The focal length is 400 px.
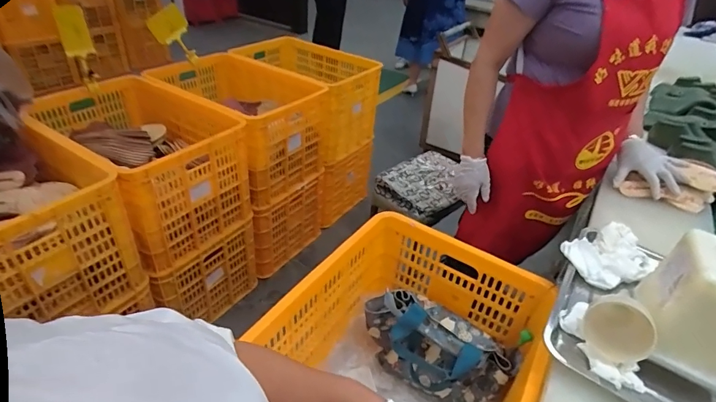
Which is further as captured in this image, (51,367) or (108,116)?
(108,116)

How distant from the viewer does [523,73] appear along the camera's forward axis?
3.338 ft

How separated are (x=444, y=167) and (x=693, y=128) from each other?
76.1 centimetres

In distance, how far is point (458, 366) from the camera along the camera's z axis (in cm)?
84.7

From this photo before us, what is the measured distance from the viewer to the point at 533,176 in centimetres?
106.1

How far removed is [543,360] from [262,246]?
1208 millimetres

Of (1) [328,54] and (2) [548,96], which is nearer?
(2) [548,96]

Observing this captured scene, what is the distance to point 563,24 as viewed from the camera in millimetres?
890

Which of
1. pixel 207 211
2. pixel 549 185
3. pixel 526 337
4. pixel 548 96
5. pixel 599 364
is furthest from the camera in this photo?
pixel 207 211

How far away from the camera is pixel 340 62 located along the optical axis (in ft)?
6.78

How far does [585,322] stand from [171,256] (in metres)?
1.10

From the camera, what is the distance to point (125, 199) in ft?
3.51

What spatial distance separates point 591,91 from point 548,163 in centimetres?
20.1

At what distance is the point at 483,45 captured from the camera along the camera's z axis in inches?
39.68

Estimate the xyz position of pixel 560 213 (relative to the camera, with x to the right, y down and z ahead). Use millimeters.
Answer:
(569, 35, 1137)

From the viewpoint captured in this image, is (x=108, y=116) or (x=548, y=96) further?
(x=108, y=116)

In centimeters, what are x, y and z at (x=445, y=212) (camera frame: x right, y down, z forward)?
(30.0, 3.9, 139.2)

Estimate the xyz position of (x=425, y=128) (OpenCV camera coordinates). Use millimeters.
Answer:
(447, -484, 2698)

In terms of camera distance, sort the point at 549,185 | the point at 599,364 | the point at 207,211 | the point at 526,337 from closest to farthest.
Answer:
the point at 599,364 < the point at 526,337 < the point at 549,185 < the point at 207,211

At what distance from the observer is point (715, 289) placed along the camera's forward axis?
1.727 ft

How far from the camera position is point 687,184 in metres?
1.01

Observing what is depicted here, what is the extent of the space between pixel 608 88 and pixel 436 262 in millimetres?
547

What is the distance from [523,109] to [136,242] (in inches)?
43.35
